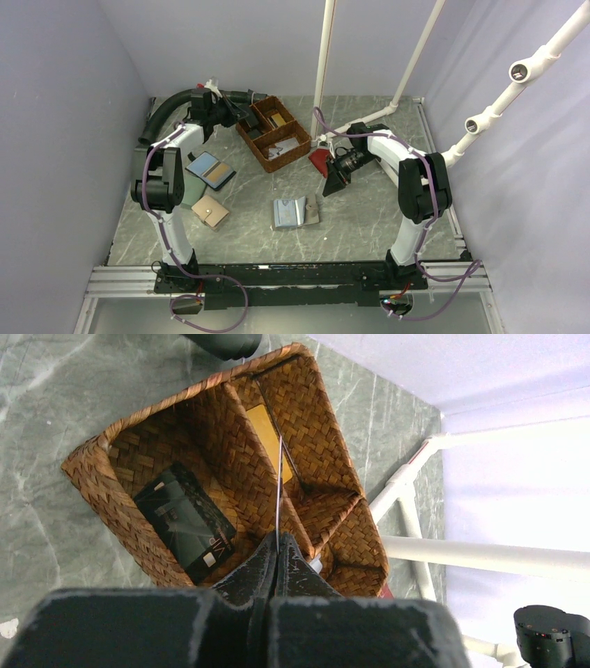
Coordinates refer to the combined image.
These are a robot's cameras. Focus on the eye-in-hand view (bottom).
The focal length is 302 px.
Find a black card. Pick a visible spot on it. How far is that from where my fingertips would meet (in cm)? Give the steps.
Where the fingertips would meet: at (281, 538), depth ≈ 14.9 cm
Black card: at (184, 520), depth ≈ 24.8 cm
Ahead = object depth − fingertip depth = 24.8 − 14.9 = 9.9 cm
Right of the fingertips ≈ -8.5 cm
Down from the fingertips ≈ -0.3 cm
Total distance = √(ahead² + right² + down²) = √(9.9² + (-8.5)² + (-0.3)²) = 13.1 cm
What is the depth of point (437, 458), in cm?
70.5
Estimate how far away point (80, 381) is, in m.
0.199
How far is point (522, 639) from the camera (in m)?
0.351
